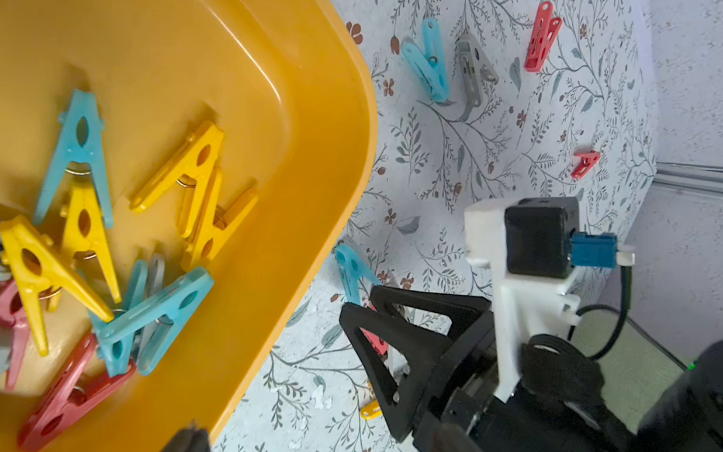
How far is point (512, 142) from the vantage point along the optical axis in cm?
41.9

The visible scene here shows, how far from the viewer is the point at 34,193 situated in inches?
6.09

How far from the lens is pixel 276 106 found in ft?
0.728

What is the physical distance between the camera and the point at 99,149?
0.159 m

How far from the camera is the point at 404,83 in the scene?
29.5 cm

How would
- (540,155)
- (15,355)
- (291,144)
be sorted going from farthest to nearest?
(540,155), (291,144), (15,355)

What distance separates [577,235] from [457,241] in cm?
21.9

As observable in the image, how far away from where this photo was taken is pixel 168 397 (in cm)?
19.1

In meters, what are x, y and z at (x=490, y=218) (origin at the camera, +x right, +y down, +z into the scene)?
(0.055, -0.003, 0.178)

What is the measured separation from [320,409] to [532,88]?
357mm

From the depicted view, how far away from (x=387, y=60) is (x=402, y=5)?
0.036 meters

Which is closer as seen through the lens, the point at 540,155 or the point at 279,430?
the point at 279,430

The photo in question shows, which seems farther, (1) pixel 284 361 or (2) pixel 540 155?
(2) pixel 540 155

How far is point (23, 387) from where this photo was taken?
16.9 cm

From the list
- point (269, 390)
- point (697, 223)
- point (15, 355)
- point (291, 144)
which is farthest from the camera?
point (697, 223)

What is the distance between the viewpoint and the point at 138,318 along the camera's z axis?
0.582 ft

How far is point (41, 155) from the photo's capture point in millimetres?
154

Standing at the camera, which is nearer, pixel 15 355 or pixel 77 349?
pixel 15 355

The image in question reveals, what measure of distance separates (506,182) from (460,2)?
0.184 metres

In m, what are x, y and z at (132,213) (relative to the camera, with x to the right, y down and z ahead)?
(-0.113, -0.006, 0.183)

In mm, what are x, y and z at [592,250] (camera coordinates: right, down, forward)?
(99, 10, 179)

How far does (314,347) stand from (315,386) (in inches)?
1.38

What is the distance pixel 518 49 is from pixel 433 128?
132 mm
